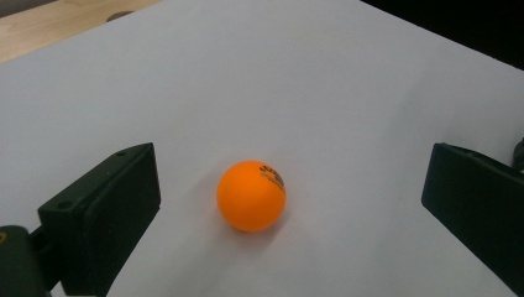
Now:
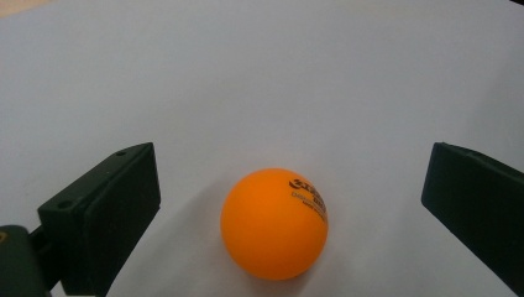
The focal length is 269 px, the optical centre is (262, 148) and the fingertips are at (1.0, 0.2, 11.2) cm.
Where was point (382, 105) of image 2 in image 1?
[327, 112]
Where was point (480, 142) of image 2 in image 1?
[401, 139]
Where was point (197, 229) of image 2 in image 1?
[197, 209]
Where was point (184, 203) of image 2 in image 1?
[185, 192]
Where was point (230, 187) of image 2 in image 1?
[219, 178]
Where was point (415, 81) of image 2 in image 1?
[352, 93]
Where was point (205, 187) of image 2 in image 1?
[200, 180]
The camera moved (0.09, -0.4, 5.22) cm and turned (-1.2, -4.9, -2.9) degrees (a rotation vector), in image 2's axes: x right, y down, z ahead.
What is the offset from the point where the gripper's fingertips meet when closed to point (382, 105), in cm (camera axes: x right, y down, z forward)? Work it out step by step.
Match in image 1: (327, 112)
Lens distortion: small
Without the rotation = (327, 112) rotated by (1.2, 4.9, 2.9) degrees = (354, 109)
Shift in x = 354 − 382 = -28 px
Pixels from centre = 354 − 262 = 92 px
Depth = (focal length × move right − pixels from centre × move ahead) / shift = (269 × 0.09 − 92 × 5.22) / (-28) = (24.21 − 480.24) / (-28) = -456.03 / (-28) = 16.3 cm
Right of the camera = (x − centre x) × depth / focal length = (382 − 262) × 16.3 / 269 = 7.3 cm
Down from the camera = (y − centre y) × depth / focal length = (105 − 148) × 16.3 / 269 = -2.6 cm
From the fingertips = (right, down, depth) − fingertips = (7.3, -2.6, 16.3) − (1.0, 0.2, 11.2) = (6.3, -2.8, 5.1) cm
Between the fingers? no
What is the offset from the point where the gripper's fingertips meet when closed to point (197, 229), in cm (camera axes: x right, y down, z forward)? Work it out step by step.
Match in image 1: (197, 209)
Lens distortion: small
Without the rotation = (197, 209) rotated by (1.2, 4.9, 2.9) degrees = (218, 199)
Shift in y = 199 − 229 = -30 px
Pixels from centre = 199 − 148 = 51 px
Depth = (focal length × move down − pixels from centre × move ahead) / shift = (269 × (-0.4) − 51 × 5.22) / (-30) = (-107.6 − 266.22) / (-30) = -373.82 / (-30) = 12.5 cm
Right of the camera = (x − centre x) × depth / focal length = (197 − 262) × 12.5 / 269 = -3.0 cm
Down from the camera = (y − centre y) × depth / focal length = (229 − 148) × 12.5 / 269 = 3.8 cm
From the fingertips = (right, down, depth) − fingertips = (-3.0, 3.8, 12.5) − (1.0, 0.2, 11.2) = (-4.0, 3.6, 1.3) cm
Between the fingers? no
